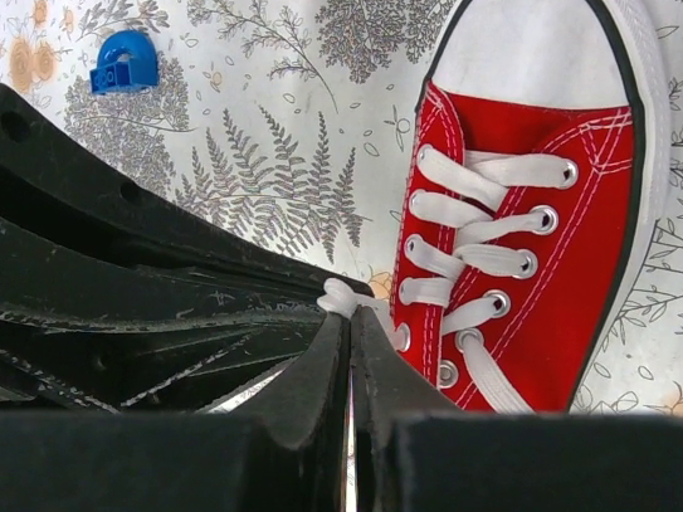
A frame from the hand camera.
[request] Please identify which of pixel (536, 164) and pixel (337, 344) is nearest the camera.
[reply] pixel (337, 344)
[request] I want to know how far pixel (574, 137) is from the camera. In mm, please. Digits only.
[reply] 170
[request] Please tell me the depth of pixel (325, 272) as seen from the camera. In mm, please. Digits only.
[reply] 171
